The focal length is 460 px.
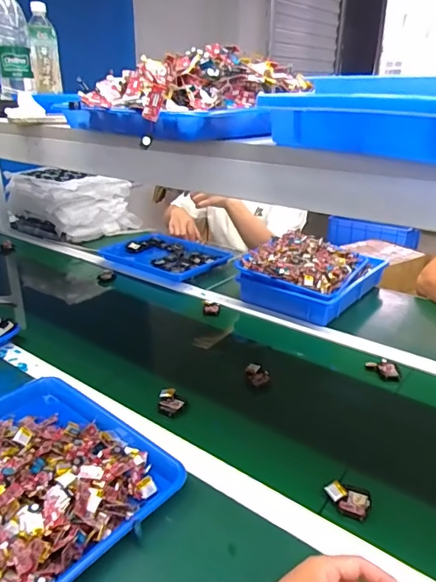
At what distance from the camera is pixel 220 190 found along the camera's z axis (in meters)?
0.485

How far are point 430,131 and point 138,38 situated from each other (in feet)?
7.881

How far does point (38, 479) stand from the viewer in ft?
1.722

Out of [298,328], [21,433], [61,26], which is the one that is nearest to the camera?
[21,433]

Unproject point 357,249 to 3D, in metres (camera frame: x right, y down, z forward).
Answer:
(0.820, -0.243, 2.686)

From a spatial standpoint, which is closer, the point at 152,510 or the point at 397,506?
the point at 152,510

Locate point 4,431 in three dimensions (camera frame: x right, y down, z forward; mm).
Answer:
(-290, 190, 621)

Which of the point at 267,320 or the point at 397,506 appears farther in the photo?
the point at 397,506

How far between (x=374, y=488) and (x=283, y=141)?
1.179 meters

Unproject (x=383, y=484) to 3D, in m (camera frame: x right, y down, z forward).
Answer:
(0.462, 0.540, 1.273)

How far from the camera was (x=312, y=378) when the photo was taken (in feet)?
4.551

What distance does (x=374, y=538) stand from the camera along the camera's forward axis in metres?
1.251

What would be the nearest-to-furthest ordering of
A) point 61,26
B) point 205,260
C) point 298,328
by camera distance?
1. point 298,328
2. point 205,260
3. point 61,26

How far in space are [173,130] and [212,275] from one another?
30.98 inches

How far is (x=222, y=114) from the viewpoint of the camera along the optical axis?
1.393 feet

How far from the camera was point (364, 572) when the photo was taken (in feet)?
1.353

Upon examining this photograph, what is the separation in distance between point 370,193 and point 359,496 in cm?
38.2

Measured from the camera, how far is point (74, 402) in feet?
2.487

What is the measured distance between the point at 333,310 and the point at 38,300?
122.3 cm

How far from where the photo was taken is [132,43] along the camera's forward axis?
2.307 metres

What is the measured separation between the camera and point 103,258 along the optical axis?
1.263 metres

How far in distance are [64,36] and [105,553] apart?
201.2 centimetres

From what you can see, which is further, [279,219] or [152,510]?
[279,219]
